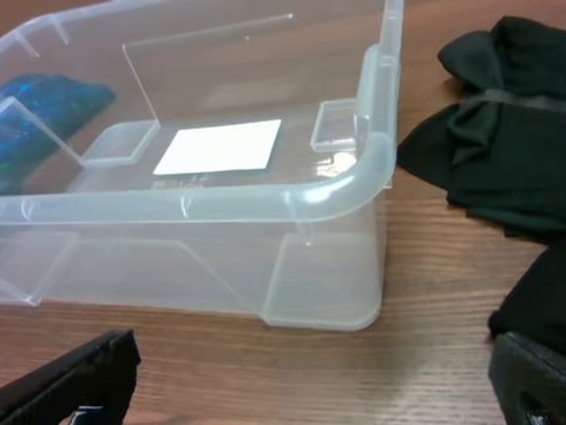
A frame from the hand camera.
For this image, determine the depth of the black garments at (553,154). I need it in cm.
24.1 cm
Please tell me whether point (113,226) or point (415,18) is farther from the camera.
point (415,18)
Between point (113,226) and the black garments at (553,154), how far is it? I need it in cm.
26.9 cm
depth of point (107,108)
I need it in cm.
47.0 cm
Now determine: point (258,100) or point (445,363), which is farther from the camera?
point (258,100)
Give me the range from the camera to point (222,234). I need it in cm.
16.8 cm
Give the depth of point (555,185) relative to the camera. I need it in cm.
23.0 cm
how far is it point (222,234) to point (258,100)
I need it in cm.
28.3 cm
